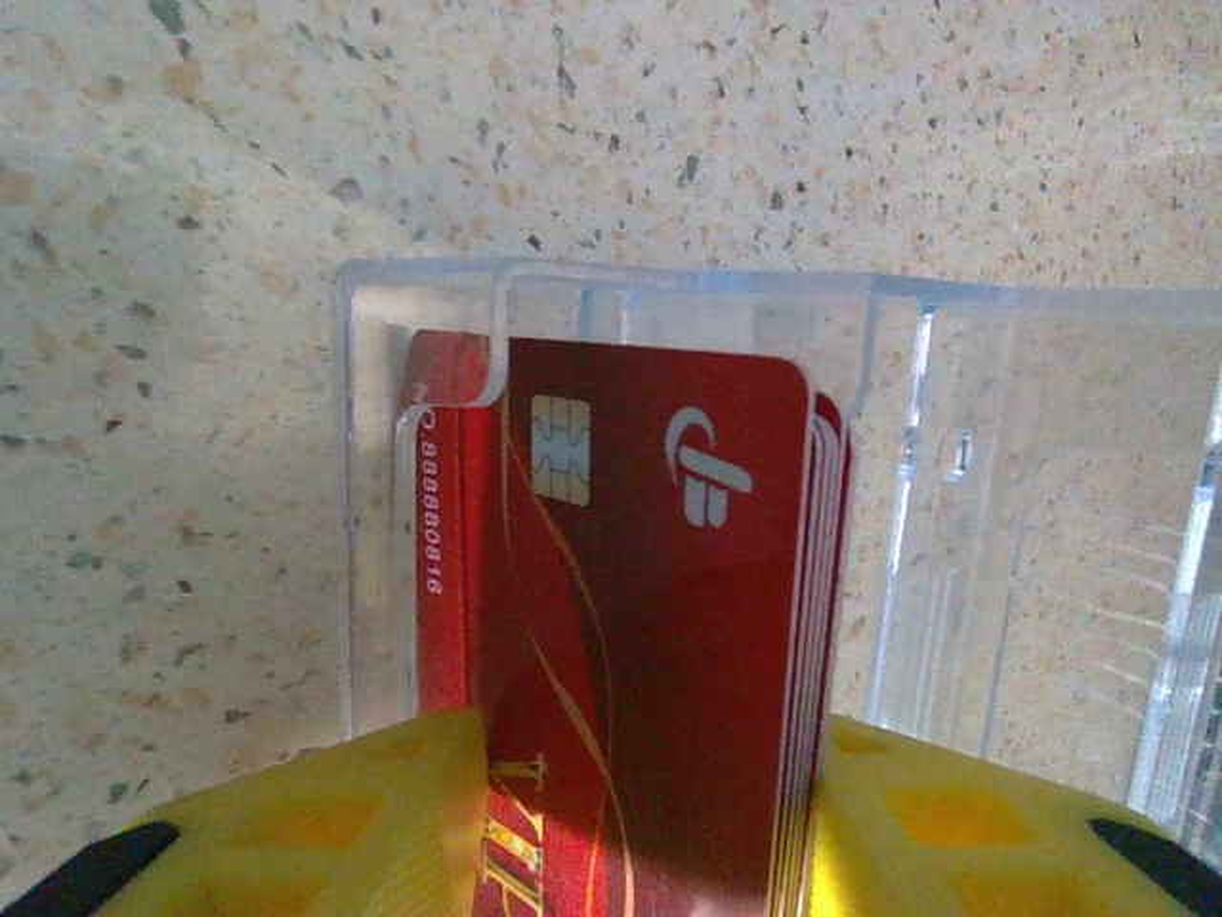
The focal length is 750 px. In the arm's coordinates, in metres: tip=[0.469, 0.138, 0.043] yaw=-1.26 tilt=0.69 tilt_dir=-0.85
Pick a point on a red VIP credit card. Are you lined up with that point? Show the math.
Red VIP credit card: at (625, 602)
Where the gripper would land if lowered straight down: (515, 663)
Gap right in the picture: about -0.010 m, after correcting for the viewing angle (in raw pixels, the point is right of the landing spot)
Gap up in the picture: about 0.025 m
Picture right, in the arm's axes = (cos(yaw), sin(yaw)) = (cos(-1.26), sin(-1.26)) = (0.306, -0.952)
Picture up, in the arm's axes = (-sin(yaw), cos(yaw)) = (0.952, 0.306)
Move = gap right * picture right + gap up * picture up = -0.010 * (0.306, -0.952) + 0.025 * (0.952, 0.306) = (0.021, 0.017) m
Goal = tip + move = (0.469, 0.138) + (0.021, 0.017) = (0.490, 0.155) m
Distance to move = sqrt(0.021^2 + 0.017^2) = 0.027 m
Lined up (within 0.02 m)? 0.027 >= 0.02, so no
